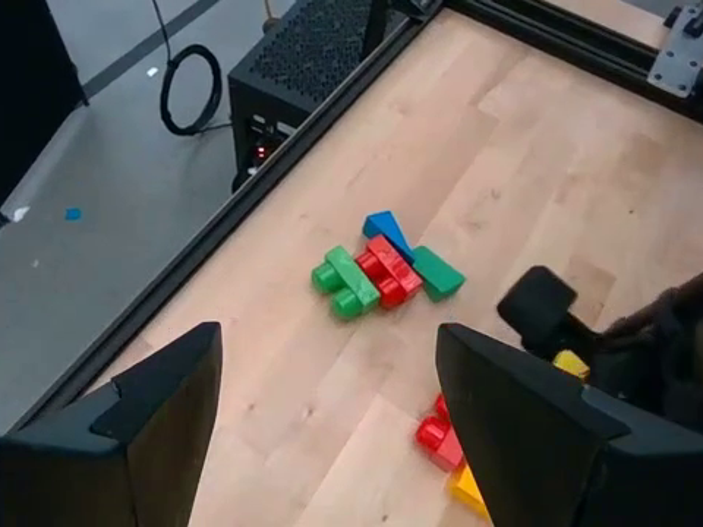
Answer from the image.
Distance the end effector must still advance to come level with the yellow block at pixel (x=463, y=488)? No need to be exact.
189 mm.
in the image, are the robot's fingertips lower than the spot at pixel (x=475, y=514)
Nope.
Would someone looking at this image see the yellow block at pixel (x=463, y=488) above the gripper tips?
Nope.
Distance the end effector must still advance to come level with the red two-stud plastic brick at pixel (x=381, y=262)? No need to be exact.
323 mm.
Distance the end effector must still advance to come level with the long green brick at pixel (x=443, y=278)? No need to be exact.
327 mm.
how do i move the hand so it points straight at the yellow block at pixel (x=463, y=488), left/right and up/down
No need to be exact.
Go 124 mm to the right and 229 mm down.
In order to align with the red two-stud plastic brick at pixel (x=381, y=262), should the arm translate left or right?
Right!
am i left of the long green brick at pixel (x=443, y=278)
Yep.
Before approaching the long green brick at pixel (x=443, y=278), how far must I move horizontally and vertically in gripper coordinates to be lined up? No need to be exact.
The sideways and vertical offset from the gripper's axis to the long green brick at pixel (x=443, y=278) is 135 mm to the right and 109 mm down.
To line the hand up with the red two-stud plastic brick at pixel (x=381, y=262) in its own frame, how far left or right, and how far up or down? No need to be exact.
To center the red two-stud plastic brick at pixel (x=381, y=262) on the tool axis, the gripper moves 75 mm to the right and 91 mm down.
